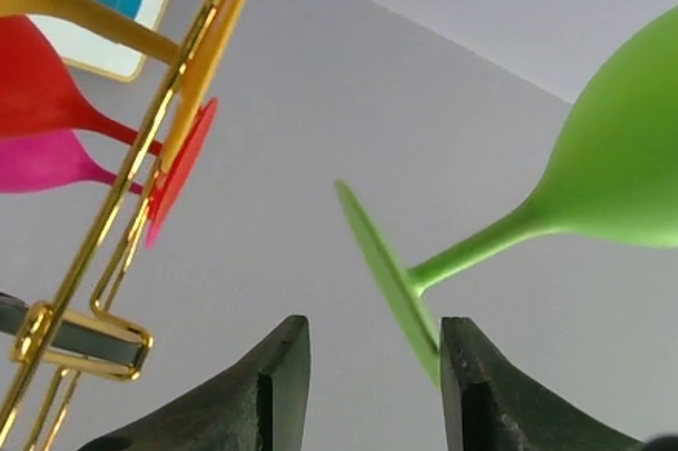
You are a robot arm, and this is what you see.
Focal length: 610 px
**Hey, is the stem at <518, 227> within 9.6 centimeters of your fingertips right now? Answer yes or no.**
yes

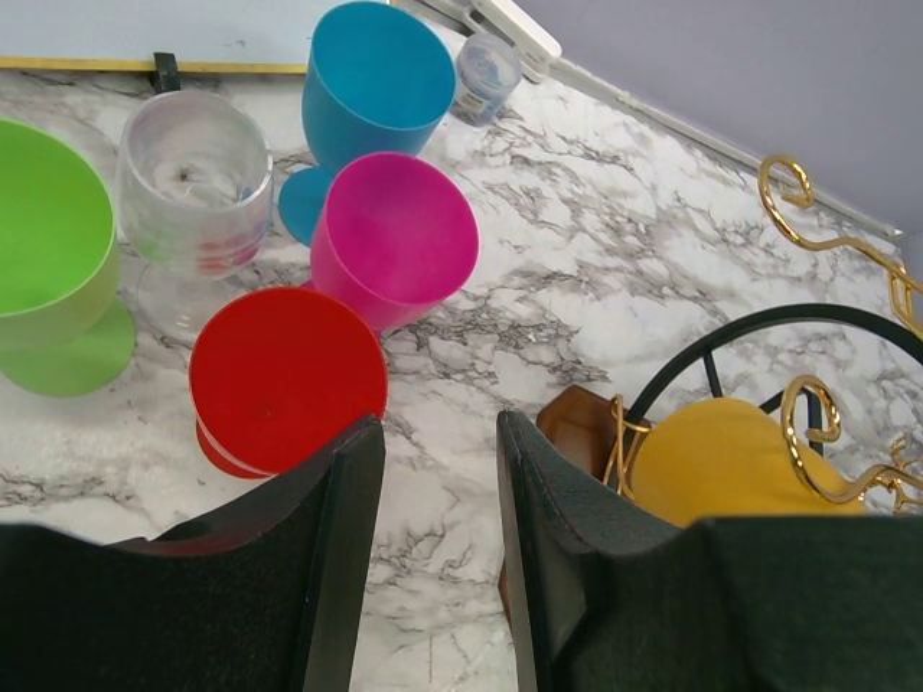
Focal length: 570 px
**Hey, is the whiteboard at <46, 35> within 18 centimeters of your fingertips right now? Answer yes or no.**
no

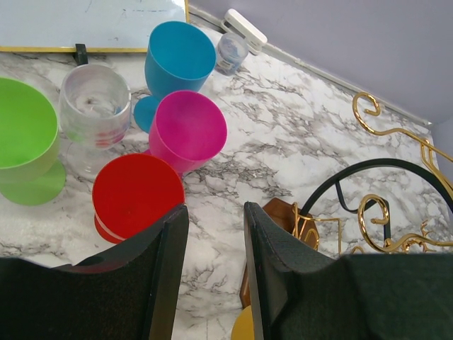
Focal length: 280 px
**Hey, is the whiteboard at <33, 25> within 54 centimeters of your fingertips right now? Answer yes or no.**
yes

